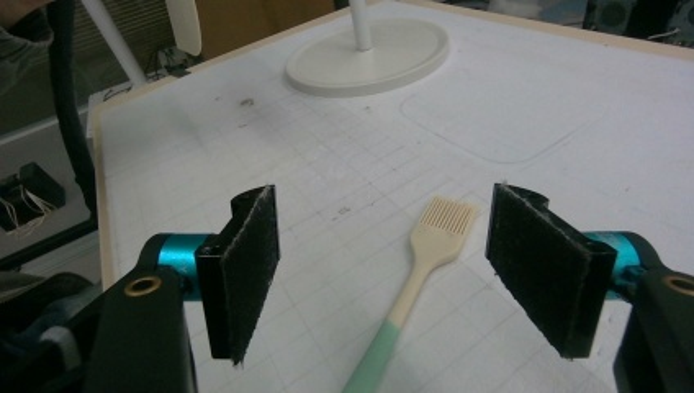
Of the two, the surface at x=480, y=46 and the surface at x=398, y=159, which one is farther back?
the surface at x=480, y=46
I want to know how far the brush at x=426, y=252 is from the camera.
approximately 210 millimeters
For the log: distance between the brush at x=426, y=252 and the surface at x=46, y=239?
approximately 1631 millimeters
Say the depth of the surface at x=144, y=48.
approximately 2149 millimeters
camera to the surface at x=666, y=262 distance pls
approximately 186 millimeters
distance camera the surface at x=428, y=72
approximately 391 millimeters
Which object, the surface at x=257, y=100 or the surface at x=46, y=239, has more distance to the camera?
the surface at x=46, y=239
